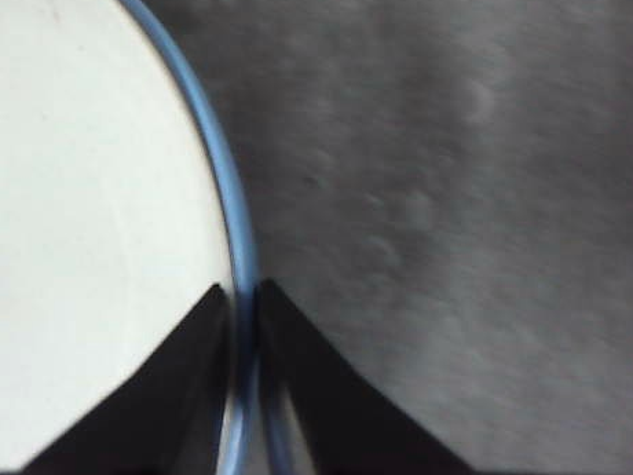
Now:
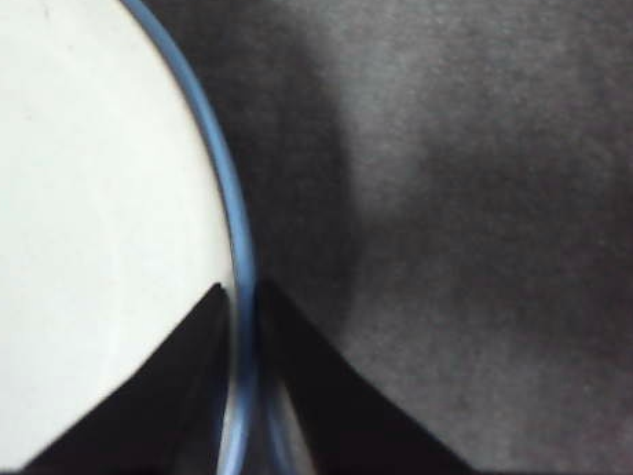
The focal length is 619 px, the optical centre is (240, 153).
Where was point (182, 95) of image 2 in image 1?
moved
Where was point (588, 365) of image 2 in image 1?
hidden
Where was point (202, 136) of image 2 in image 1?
moved
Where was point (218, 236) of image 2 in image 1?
moved
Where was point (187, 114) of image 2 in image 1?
moved
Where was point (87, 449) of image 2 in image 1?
on the gripper
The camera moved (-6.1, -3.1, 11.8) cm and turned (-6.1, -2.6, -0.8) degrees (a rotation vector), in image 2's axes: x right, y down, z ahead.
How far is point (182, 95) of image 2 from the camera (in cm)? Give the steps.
Match in image 1: it moved, so can't triangulate
Depth: about 13.2 cm
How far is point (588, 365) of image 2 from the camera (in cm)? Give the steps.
Match in image 1: hidden, so can't triangulate
Depth: about 12.3 cm
